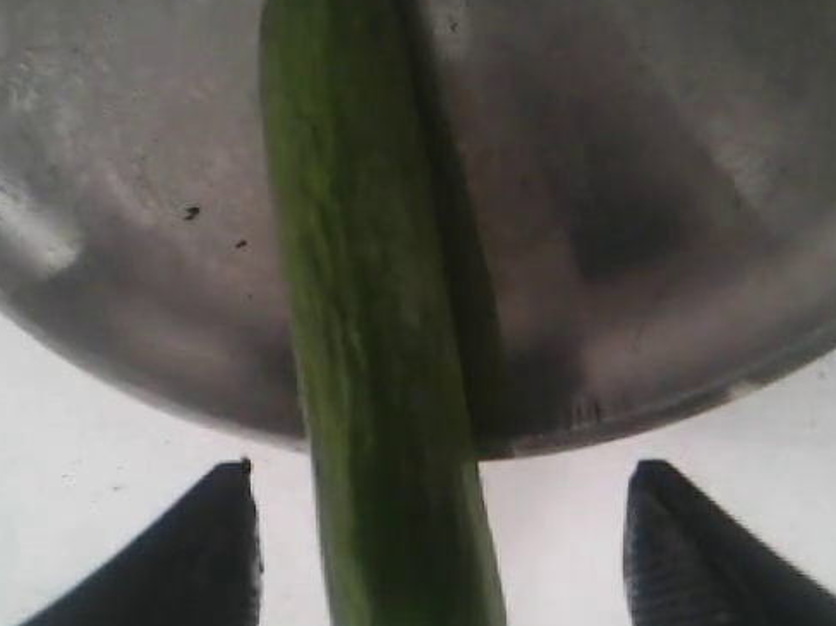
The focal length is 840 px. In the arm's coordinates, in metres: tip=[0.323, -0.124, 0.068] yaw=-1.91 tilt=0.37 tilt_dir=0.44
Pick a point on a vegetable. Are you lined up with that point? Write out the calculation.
Vegetable: pixel (383, 355)
Going straight down, the gripper lands at: (502, 435)
Gap right in the picture: about -0.019 m
Gap up in the picture: about 0.018 m
Picture right, in the arm's axes = (cos(yaw), sin(yaw)) = (cos(-1.91), sin(-1.91)) = (-0.333, -0.943)
Picture up, in the arm's axes = (-sin(yaw), cos(yaw)) = (0.943, -0.333)
Move = gap right * picture right + gap up * picture up = -0.019 * (-0.333, -0.943) + 0.018 * (0.943, -0.333) = (0.023, 0.012) m
Target = tip + move = (0.323, -0.124) + (0.023, 0.012) = (0.346, -0.112) m
Length of the move = sqrt(0.023^2 + 0.012^2) = 0.026 m
Lined up (within 0.02 m)? 0.026 >= 0.02, so no
